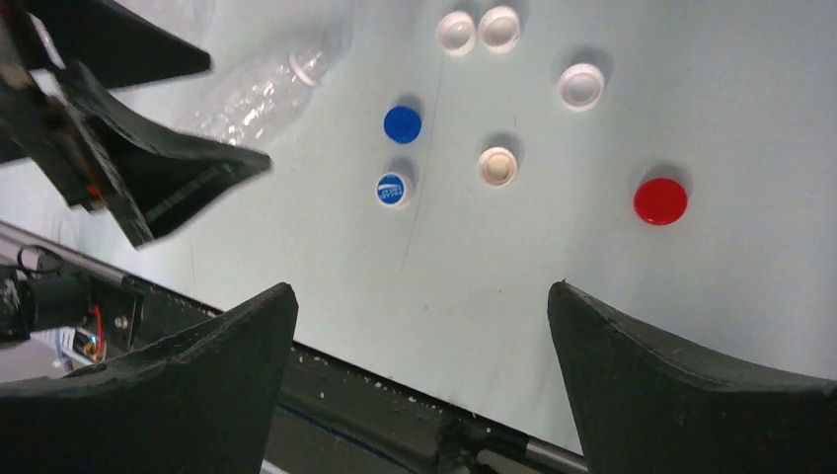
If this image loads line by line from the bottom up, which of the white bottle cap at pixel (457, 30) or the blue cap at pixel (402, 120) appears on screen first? The blue cap
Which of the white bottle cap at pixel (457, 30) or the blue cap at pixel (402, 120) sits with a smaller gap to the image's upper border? The white bottle cap
